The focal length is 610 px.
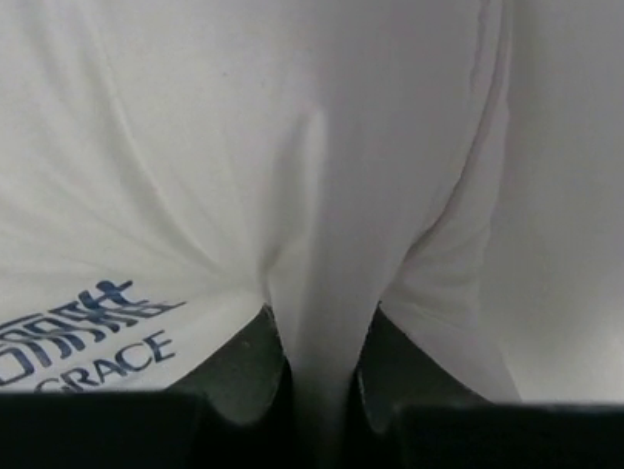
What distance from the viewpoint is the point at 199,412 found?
0.118 feet

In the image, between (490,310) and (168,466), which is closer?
(168,466)

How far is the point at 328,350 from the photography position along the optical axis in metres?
0.09

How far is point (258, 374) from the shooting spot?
0.273ft

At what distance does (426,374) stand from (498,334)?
20.5cm

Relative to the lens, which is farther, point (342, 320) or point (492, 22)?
point (492, 22)

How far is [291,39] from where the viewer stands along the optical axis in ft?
0.69

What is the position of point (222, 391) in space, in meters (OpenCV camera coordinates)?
(-0.011, 0.019, 0.077)

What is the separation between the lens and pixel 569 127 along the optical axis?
0.793 feet

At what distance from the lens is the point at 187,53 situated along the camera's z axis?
224 mm

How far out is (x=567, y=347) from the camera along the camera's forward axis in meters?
0.26

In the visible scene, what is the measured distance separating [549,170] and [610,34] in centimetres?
5.9

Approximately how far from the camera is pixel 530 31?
0.24m

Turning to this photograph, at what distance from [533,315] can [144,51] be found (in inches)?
7.71

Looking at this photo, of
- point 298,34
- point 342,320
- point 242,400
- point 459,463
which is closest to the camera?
point 459,463

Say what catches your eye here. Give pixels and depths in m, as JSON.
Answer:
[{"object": "pillow", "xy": [157, 47], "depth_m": 0.228}]

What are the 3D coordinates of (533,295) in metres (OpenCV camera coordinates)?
(0.097, 0.026, 0.261)
